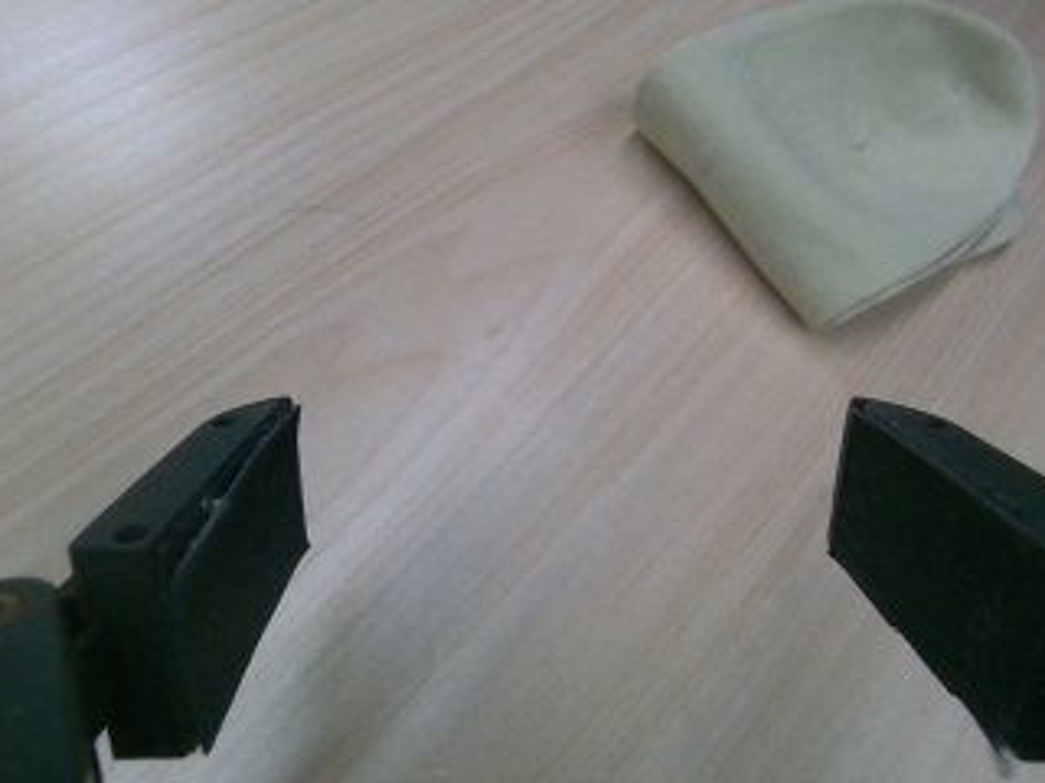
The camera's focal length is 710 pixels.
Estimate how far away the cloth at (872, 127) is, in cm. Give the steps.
Actual span ≈ 9.5 cm
Opposite edges: (711, 207), (1022, 55)
Span in the image = √((1022 − 711)² + (207 − 55)²) = 346 px
Distance from the camera = focal length × actual span / span in the image = 710 × 9.5 / 346 = 19.5 cm
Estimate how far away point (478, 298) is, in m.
0.172
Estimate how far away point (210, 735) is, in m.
0.071
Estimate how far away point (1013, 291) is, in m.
0.191
